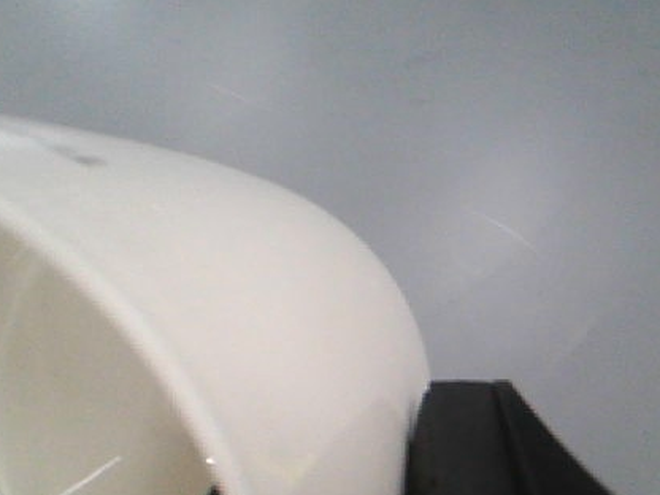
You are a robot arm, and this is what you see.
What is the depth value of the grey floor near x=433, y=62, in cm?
Estimated at 187.7 cm.

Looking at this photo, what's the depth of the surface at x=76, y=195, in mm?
That's 98 mm.

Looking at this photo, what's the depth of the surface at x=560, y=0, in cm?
Looks like 197.4 cm.

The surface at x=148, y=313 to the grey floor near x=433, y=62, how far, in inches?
About 73.4 in apart.

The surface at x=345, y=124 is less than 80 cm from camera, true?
Nope

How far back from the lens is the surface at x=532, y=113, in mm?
1684 mm, roughly.

